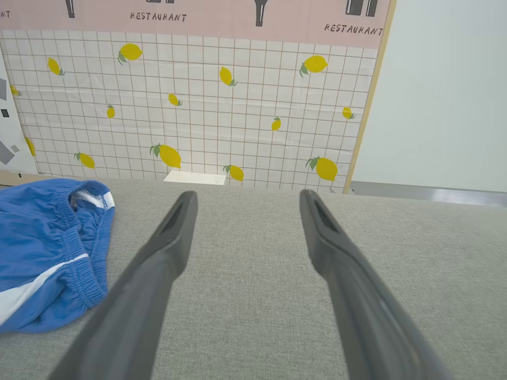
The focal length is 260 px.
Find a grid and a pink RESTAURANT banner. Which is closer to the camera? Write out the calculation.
Grid: at (216, 128), depth ≈ 92.7 cm
Pink RESTAURANT banner: at (343, 22), depth ≈ 75.9 cm
Depths: 75.9 < 92.7
Closer to the camera: pink RESTAURANT banner
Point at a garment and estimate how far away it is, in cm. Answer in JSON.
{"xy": [2, 269], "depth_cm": 22.0}
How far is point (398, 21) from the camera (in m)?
0.872
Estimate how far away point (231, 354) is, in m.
0.202
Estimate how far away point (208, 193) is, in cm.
44.0
